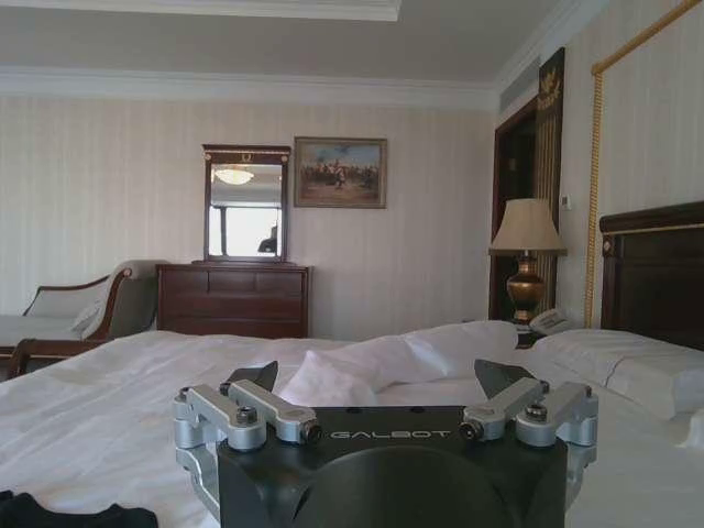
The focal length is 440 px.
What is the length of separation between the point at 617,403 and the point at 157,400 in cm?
122.1

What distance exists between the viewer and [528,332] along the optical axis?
7.086 feet

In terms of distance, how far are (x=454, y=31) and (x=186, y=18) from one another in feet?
5.795

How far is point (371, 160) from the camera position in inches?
146.97

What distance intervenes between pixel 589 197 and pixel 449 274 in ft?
5.350

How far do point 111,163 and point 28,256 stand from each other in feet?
3.520

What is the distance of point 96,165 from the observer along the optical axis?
366.3cm

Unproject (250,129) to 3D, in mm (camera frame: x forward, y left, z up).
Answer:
(3700, 889, 1205)

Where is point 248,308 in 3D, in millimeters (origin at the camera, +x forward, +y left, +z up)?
(3277, 802, -291)

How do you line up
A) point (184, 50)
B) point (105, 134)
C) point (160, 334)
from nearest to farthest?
point (160, 334) < point (184, 50) < point (105, 134)

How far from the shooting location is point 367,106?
372.4cm

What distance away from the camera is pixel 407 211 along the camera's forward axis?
376.6 cm

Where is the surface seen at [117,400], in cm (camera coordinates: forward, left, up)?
(100.5, 55.3, -30.6)

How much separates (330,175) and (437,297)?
1.406m

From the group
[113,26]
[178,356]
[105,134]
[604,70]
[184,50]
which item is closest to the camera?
[178,356]

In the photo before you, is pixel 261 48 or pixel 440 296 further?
pixel 440 296

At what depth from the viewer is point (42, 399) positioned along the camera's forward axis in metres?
0.997

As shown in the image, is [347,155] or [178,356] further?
[347,155]

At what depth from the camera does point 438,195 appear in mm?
3768

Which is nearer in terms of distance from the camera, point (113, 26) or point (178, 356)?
point (178, 356)

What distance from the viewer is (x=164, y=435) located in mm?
831

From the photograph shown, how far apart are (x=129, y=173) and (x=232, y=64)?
4.180 feet

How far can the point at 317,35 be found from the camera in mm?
2970
